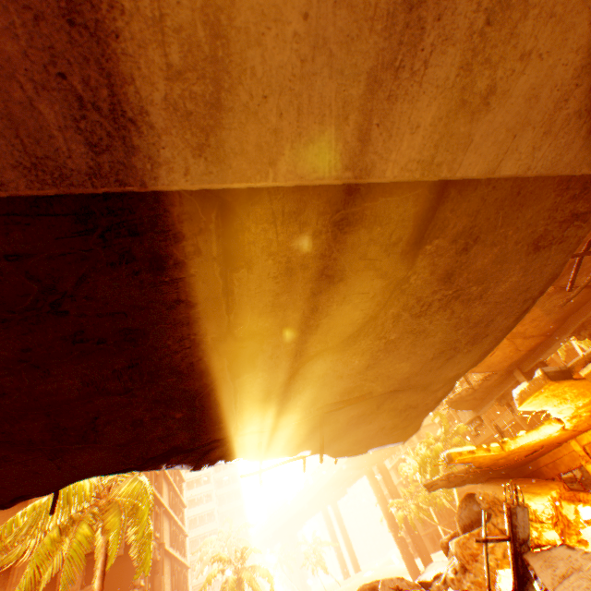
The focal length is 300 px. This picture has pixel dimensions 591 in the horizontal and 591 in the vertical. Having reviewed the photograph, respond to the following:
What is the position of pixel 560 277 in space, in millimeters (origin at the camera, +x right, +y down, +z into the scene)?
(8149, -555, 9102)

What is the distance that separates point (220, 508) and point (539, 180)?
7083cm

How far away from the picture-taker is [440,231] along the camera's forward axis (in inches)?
55.1

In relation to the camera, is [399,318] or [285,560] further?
[285,560]

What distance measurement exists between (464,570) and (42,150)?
15.1 metres

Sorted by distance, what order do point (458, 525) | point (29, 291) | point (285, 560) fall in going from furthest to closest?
point (285, 560) → point (458, 525) → point (29, 291)

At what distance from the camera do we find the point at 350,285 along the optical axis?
4.87 feet

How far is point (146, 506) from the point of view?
35.9 ft

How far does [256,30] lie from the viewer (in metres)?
0.49

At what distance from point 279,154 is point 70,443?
78.3 inches

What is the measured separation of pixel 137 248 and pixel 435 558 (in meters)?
70.6

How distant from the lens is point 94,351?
1272 mm

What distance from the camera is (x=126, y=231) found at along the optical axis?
991 millimetres

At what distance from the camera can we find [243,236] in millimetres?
1163

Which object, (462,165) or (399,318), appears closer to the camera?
(462,165)

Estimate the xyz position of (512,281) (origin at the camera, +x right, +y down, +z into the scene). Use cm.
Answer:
(147, -10, 200)

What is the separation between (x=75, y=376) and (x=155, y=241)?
0.80m

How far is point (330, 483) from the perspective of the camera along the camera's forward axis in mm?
61625

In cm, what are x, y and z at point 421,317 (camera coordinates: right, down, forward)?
(82, 14, 192)

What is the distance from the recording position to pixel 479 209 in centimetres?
138

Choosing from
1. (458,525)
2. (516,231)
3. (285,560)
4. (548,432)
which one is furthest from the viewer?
(285,560)

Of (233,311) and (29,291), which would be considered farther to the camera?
(233,311)

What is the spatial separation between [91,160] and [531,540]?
14.6 metres
